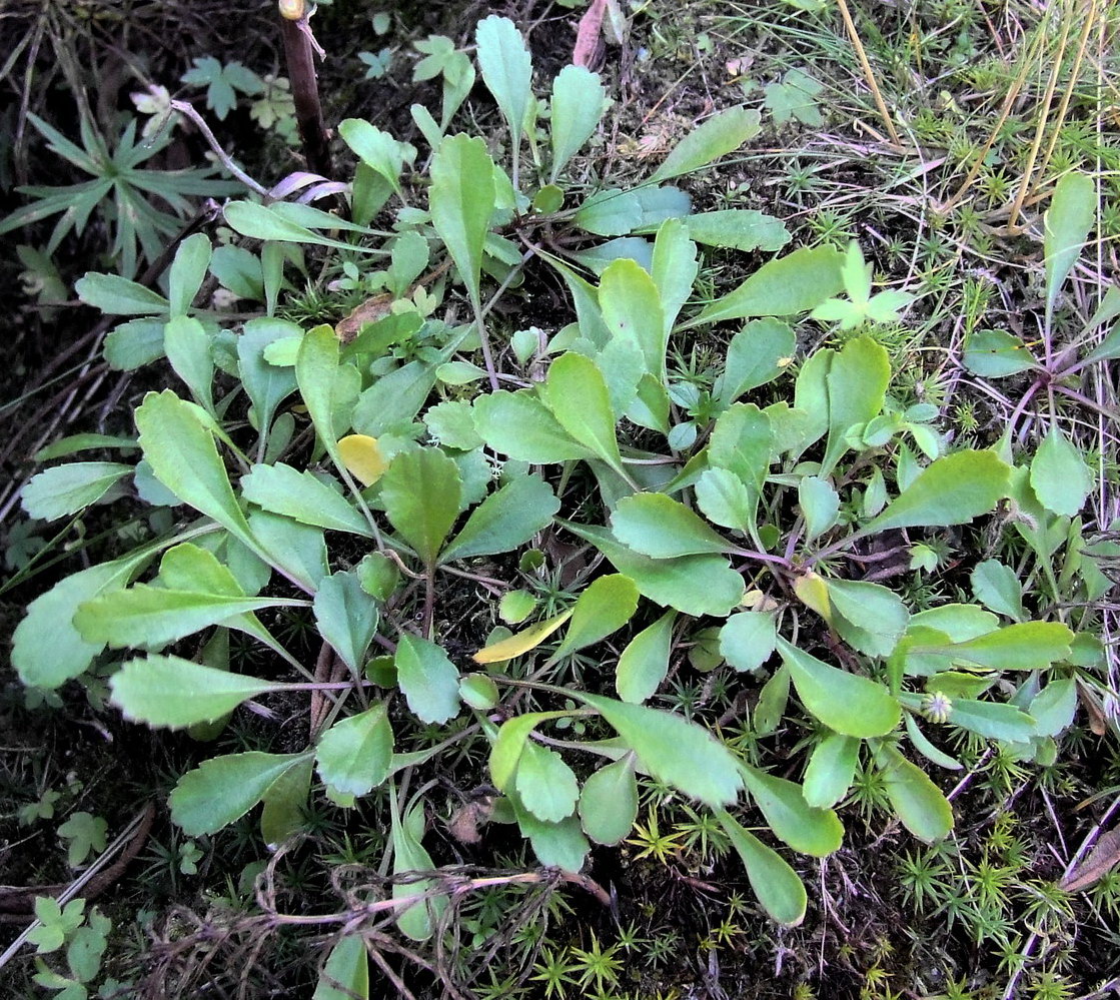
the depth at pixel (x=1022, y=646)?
=> 27.5 cm
Tell me the distance from the viewpoint to the yellowing leaf at (x=520, y=641).
=> 27.0 cm
What's farther from the viewpoint: pixel (x=987, y=324) or the green leaf at (x=161, y=615)?
=> pixel (x=987, y=324)
Compute the depth of pixel (x=700, y=178) in camera coordinates.
=> 33.7 cm
how far apart the green leaf at (x=161, y=615) and the yellowing leaf at (x=520, y=641)
=> 8.2 cm
How far does pixel (x=854, y=505) lie from the point of view of this shot?
=> 29.6 cm
